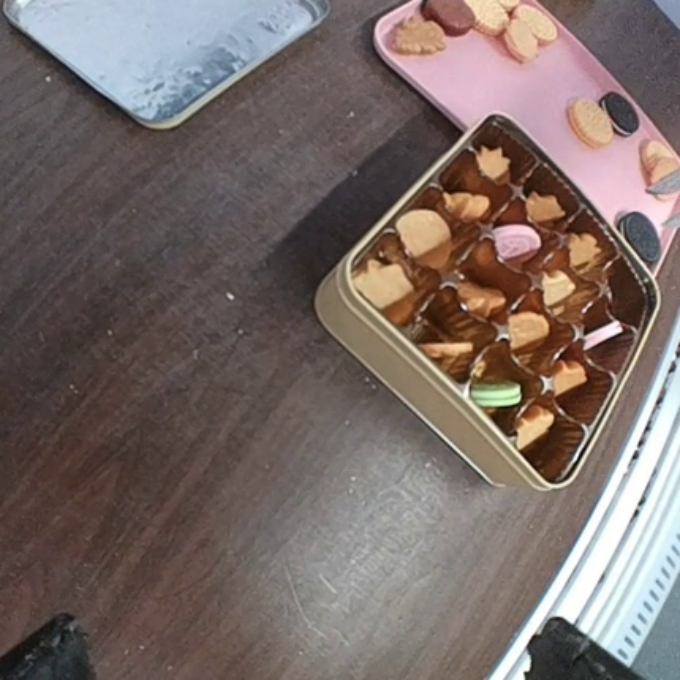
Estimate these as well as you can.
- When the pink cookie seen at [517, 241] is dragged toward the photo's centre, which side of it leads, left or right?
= left
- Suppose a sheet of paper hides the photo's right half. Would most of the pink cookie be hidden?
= yes
